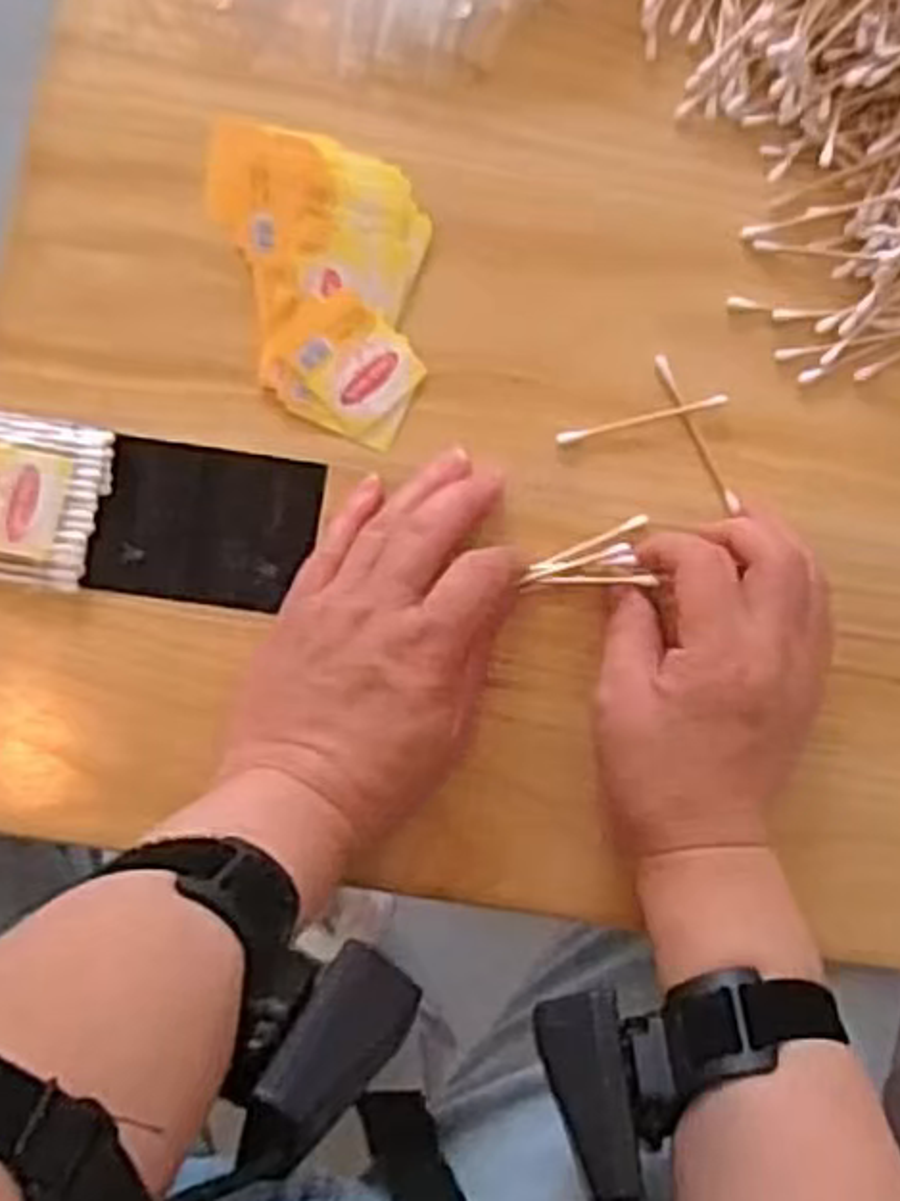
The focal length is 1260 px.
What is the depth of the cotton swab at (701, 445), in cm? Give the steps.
Endpoints: (655, 354), (736, 515)
Real size ≈ 7.5 cm
Apparent size = √((736 - 655)² + (515 - 354)²) = 180 px
Depth = focal length · real size / apparent size = 1260 · 7.5 / 180 = 52.5 cm
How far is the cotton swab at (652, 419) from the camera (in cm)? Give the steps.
Endpoints: (554, 441), (729, 398)
Real size ≈ 7.5 cm
Apparent size = √((729 - 554)² + (441 - 398)²) = 180 px
Depth = focal length · real size / apparent size = 1260 · 7.5 / 180 = 52.5 cm
